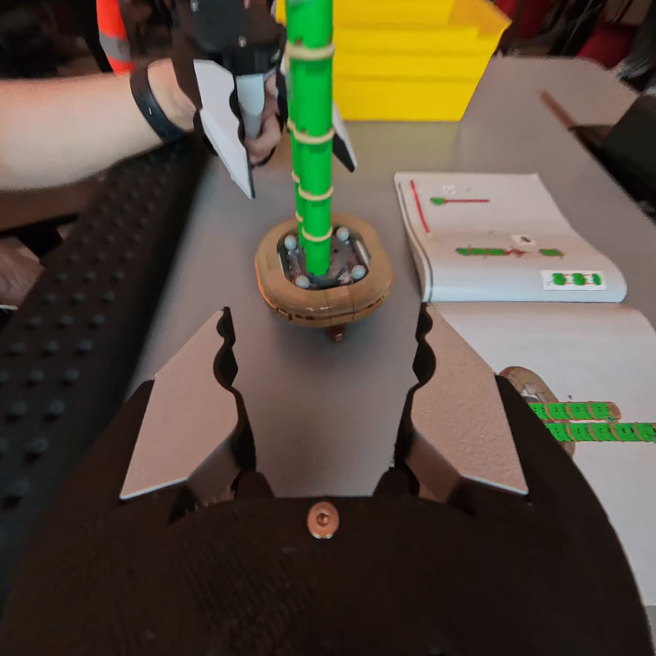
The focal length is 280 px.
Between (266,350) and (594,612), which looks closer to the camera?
(594,612)

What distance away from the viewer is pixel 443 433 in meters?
0.070

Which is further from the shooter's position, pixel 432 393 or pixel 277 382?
pixel 277 382

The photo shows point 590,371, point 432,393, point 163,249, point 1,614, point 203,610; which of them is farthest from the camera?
point 163,249

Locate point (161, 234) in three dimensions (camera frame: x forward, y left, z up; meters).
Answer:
(0.252, 0.152, 0.086)

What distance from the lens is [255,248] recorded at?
0.886ft

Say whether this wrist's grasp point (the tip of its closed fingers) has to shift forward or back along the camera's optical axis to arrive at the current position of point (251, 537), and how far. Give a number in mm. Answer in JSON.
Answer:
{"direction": "back", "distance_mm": 105}

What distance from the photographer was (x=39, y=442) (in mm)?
160

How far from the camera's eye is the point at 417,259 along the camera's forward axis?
0.832 feet

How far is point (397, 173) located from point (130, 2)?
3.667 meters

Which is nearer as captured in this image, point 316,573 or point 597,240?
point 316,573

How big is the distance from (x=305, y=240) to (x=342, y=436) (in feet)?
0.420

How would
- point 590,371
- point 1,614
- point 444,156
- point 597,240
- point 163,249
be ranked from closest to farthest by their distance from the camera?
point 1,614 → point 590,371 → point 163,249 → point 597,240 → point 444,156

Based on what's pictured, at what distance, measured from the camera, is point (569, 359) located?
212 millimetres

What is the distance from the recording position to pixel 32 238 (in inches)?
17.72

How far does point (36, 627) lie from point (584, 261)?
36.1 centimetres

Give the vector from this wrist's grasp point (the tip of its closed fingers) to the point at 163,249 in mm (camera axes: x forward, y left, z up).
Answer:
(93, 145, 57)

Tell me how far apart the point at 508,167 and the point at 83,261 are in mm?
471

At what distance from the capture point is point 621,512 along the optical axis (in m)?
0.164

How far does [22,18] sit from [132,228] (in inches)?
92.21

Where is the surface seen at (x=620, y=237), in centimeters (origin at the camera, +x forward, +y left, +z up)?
(28.6, -30.3, 9.4)

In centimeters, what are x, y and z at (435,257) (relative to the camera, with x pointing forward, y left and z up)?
(24.4, -9.5, 6.2)

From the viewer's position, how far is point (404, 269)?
0.853ft

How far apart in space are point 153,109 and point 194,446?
1.144ft

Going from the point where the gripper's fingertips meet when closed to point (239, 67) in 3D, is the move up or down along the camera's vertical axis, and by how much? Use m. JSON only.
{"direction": "up", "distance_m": 0.187}

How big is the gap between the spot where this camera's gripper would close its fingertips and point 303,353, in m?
0.071

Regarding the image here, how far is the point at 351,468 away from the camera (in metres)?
0.174
